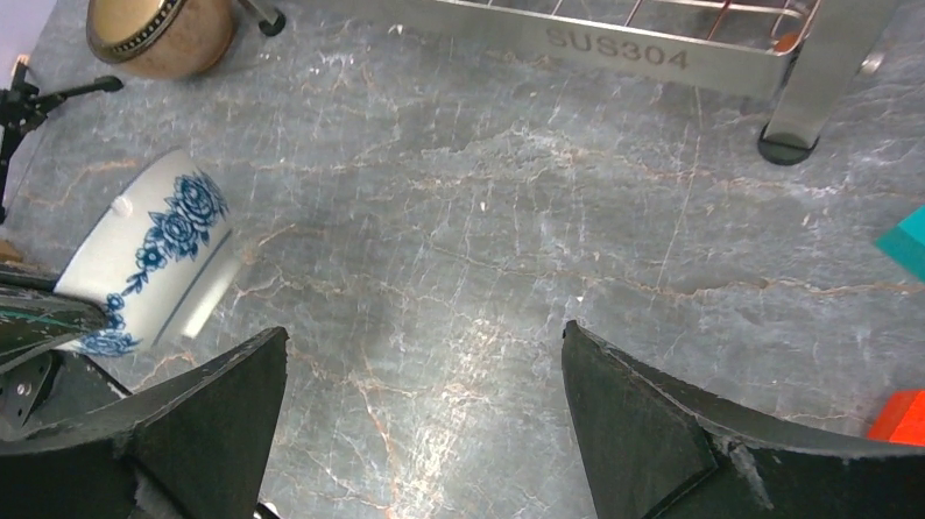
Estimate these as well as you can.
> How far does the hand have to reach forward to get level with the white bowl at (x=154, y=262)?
Around 0.063 m
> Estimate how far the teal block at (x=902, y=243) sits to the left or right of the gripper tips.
0.192 m right
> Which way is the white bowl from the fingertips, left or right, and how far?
0.118 m left
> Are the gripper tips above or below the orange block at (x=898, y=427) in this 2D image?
Above
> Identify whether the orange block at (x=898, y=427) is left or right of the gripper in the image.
Right
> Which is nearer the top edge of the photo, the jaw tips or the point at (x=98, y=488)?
The jaw tips
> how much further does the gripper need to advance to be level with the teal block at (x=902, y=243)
Around 0.057 m
